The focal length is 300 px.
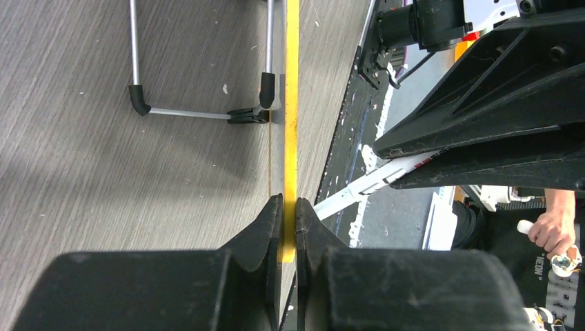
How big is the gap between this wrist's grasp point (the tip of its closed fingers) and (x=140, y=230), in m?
0.184

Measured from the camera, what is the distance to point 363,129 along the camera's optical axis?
19.96 inches

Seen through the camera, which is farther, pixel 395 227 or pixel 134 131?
pixel 395 227

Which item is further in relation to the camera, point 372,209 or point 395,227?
point 395,227

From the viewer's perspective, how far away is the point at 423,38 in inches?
17.84

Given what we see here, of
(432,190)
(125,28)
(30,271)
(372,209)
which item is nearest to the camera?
(30,271)

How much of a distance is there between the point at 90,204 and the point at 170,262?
0.256 metres

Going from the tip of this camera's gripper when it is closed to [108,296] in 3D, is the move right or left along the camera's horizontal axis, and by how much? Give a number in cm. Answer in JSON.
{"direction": "left", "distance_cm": 1.7}

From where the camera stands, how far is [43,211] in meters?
0.219

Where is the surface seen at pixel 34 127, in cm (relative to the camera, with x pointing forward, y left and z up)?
(21.3, 18.6, 2.9)

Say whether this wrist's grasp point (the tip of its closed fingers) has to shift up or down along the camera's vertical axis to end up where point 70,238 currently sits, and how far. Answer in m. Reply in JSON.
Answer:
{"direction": "down", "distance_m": 0.038}

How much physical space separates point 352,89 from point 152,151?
0.331m

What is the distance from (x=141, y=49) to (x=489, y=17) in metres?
0.423

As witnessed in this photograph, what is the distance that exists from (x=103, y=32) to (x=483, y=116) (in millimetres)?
274

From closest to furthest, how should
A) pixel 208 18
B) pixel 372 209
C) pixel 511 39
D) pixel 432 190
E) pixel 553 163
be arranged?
1. pixel 553 163
2. pixel 511 39
3. pixel 208 18
4. pixel 372 209
5. pixel 432 190

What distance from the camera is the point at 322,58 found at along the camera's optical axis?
42.8cm

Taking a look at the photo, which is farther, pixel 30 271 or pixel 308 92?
pixel 308 92

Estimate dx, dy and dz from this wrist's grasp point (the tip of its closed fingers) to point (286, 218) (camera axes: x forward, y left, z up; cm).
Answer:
(-3.9, 0.0, -0.1)

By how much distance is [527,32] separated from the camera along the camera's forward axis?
0.388ft

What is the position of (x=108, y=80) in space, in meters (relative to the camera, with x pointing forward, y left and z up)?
(0.243, 0.151, 0.072)

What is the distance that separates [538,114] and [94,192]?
28.6 cm

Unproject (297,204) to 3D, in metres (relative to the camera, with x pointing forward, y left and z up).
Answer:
(0.131, -0.002, -0.016)

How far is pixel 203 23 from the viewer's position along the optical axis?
298 millimetres

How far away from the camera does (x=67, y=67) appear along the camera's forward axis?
22.4 cm

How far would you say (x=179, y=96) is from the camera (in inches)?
11.27

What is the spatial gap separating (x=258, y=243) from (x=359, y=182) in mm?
76

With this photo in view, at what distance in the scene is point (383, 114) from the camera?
1.823 feet
